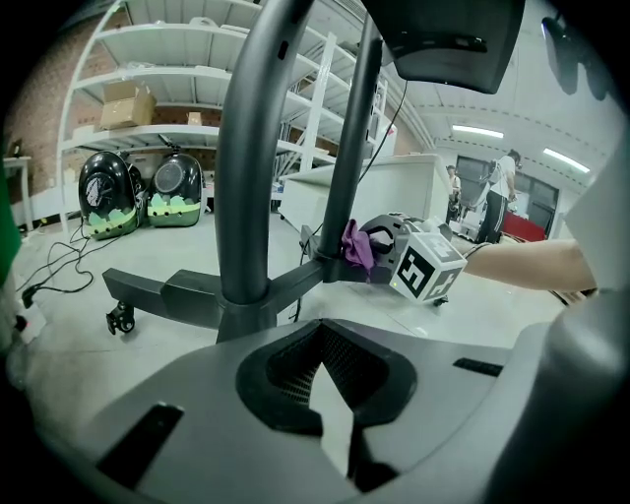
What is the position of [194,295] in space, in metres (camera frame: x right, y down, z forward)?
(-0.136, 0.052, 0.133)

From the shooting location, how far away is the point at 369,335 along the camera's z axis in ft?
0.260

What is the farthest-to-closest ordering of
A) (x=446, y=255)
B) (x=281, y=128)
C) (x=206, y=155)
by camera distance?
(x=281, y=128) → (x=206, y=155) → (x=446, y=255)

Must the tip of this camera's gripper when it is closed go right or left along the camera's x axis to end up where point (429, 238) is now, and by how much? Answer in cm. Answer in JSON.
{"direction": "right", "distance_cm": 13.9}

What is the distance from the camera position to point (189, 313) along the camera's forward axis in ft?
0.466

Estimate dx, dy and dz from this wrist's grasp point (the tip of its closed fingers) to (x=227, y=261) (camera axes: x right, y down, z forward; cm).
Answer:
(-8.7, -4.3, 0.9)

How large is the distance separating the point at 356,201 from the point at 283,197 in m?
0.626

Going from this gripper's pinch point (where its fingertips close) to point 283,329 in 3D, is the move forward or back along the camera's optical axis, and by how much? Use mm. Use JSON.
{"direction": "back", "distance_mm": 20}

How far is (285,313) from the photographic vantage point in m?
0.305

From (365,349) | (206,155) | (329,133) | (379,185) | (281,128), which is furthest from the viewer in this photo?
(329,133)

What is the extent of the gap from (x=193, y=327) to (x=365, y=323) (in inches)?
14.27

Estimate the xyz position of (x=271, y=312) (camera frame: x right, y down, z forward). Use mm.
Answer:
(-50, 69, 151)

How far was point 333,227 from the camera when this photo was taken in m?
0.280

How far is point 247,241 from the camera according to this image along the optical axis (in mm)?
117

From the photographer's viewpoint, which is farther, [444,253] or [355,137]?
[355,137]

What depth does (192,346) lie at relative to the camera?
0.593ft

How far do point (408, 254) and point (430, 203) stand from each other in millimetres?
286

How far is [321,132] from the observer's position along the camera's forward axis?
1.602m

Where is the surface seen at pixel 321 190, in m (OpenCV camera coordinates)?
(0.024, -0.329, 0.800)

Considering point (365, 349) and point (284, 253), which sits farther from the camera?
point (284, 253)

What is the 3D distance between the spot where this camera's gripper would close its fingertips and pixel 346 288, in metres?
0.342

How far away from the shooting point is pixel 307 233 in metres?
0.521

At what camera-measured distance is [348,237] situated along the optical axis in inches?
10.98

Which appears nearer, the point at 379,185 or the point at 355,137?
the point at 355,137

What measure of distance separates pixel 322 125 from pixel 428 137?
3.868 metres

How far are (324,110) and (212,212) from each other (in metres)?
1.298

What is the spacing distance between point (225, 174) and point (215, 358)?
0.116 metres
